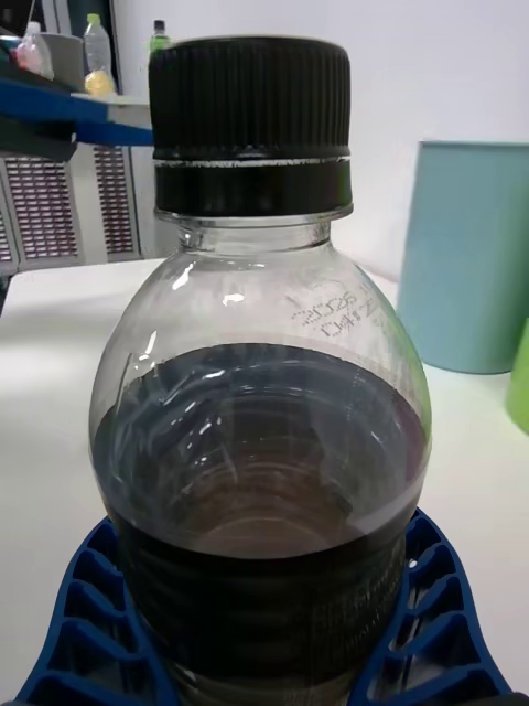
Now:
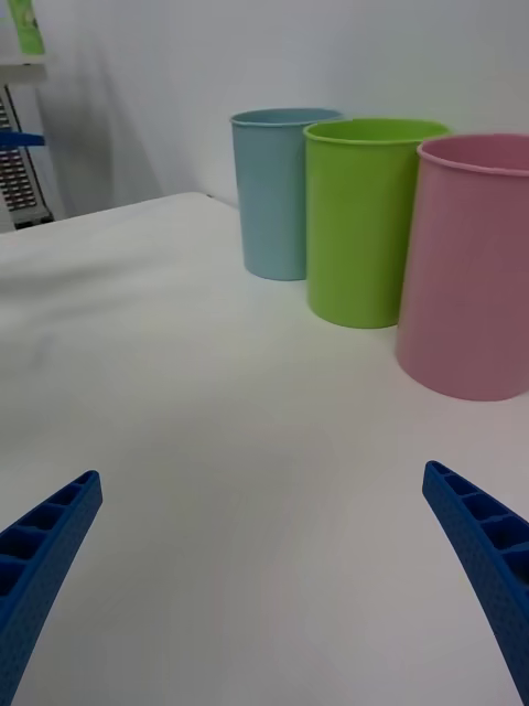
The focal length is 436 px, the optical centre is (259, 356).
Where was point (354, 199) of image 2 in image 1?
out of view
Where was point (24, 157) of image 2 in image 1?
[130, 205]
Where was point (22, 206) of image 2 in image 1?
[118, 250]
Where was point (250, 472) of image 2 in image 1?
out of view
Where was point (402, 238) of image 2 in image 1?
out of view
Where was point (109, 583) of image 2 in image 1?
out of view
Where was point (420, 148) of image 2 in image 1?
out of view
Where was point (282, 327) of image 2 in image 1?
[482, 451]
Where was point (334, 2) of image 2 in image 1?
out of view
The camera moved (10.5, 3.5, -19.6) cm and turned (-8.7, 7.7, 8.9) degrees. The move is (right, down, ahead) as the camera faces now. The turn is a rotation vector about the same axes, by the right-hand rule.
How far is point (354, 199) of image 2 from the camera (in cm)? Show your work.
Same point in image 1: out of view, so can't triangulate
Depth: about 46.2 cm
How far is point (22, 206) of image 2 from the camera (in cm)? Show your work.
Same point in image 1: (118, 250)
Lens distortion: small
Without the rotation = (118, 250) rotated by (8.7, -7.7, -8.9) degrees = (19, 199)
Parallax in y = 199 - 206 = -7 px, too small to triangulate
Depth: about 303.8 cm
